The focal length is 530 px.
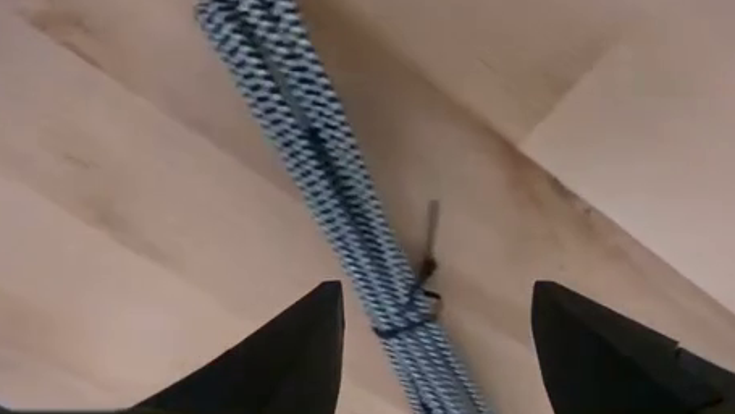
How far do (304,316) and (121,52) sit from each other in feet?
0.282

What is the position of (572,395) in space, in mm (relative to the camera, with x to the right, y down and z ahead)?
(35, 32, 86)

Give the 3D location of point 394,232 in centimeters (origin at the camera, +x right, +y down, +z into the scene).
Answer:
(0.8, 0.7, 14.2)

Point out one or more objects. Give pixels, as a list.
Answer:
- grey cable [343,198]

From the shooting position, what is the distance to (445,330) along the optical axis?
154 mm

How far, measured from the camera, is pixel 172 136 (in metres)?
0.139

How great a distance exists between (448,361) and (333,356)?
67 millimetres

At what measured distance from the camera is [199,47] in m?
0.126

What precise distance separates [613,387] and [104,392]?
183 mm

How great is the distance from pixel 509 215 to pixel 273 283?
0.234 feet

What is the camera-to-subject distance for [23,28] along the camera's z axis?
131mm

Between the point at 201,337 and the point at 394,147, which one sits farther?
the point at 201,337

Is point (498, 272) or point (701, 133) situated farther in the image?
point (498, 272)

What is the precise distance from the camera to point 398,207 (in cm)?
13.8

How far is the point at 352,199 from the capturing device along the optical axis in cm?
12.6

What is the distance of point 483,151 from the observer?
0.127 m

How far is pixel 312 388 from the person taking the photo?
0.259 ft
